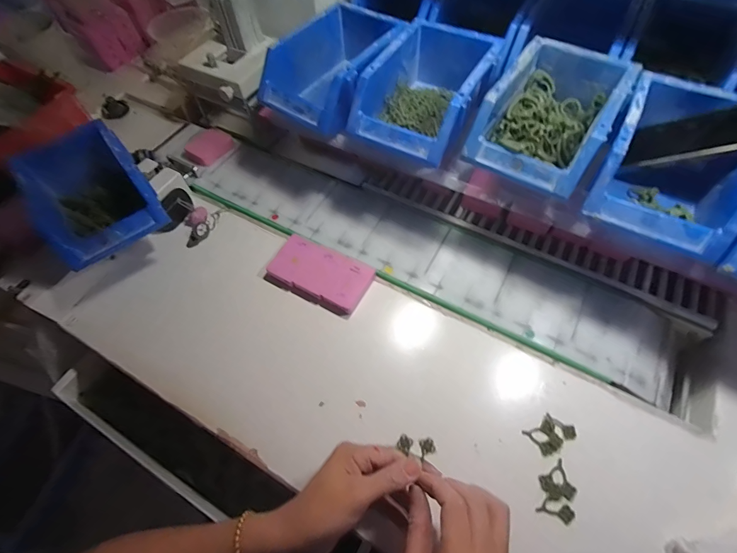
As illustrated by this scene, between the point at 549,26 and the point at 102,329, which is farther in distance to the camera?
the point at 549,26

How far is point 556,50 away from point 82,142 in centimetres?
61.6

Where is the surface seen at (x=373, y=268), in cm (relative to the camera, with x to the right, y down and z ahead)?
(0.7, -1.0, 48.8)

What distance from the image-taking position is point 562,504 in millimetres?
356

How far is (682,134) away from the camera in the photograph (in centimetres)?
40.6

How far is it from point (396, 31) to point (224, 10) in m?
0.273

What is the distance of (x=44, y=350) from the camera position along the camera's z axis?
487 millimetres

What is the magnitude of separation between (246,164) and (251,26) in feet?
0.669

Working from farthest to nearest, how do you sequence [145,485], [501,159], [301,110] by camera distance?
1. [145,485]
2. [301,110]
3. [501,159]

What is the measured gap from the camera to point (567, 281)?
47.2 centimetres

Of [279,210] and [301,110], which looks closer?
[301,110]

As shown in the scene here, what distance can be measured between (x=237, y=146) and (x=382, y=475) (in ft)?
1.759

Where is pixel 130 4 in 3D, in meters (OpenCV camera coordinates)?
(-0.491, -0.563, 0.762)

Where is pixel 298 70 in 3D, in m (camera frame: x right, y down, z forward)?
(-0.097, -0.287, 0.514)

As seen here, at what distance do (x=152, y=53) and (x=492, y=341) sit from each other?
0.961m

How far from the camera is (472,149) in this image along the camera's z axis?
0.405m

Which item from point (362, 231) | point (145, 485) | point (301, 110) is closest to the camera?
point (301, 110)

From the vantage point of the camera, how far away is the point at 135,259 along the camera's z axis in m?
0.519

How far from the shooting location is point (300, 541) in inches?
11.17

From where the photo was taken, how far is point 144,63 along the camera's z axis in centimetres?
73.7

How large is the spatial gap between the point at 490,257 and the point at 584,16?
36.2cm

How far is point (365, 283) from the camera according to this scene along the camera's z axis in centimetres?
47.7
